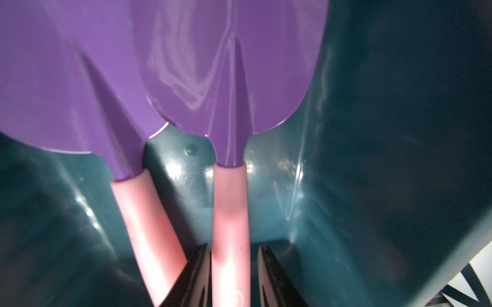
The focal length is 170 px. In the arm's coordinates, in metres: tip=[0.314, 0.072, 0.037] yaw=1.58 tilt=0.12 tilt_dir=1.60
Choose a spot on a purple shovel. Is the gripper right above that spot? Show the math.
Purple shovel: at (228, 56)
Spot straight below the gripper: (238, 252)
Error right in the picture ≈ -0.003 m
Error up in the picture ≈ 0.089 m
Picture right, in the arm's axes = (cos(yaw), sin(yaw)) = (cos(1.58), sin(1.58)) = (-0.009, 1.000)
Picture up, in the arm's axes = (-sin(yaw), cos(yaw)) = (-1.000, -0.009)
Move = error right · picture right + error up · picture up = -0.003 · (-0.009, 1.000) + 0.089 · (-1.000, -0.009) = (-0.089, -0.004) m
New position = tip + move = (0.314, 0.072) + (-0.089, -0.004) = (0.225, 0.068) m
Distance to move = √((-0.089)² + (-0.004)²) = 0.089 m
Lined up (within 0.02 m)? 0.089 ≥ 0.02, so no
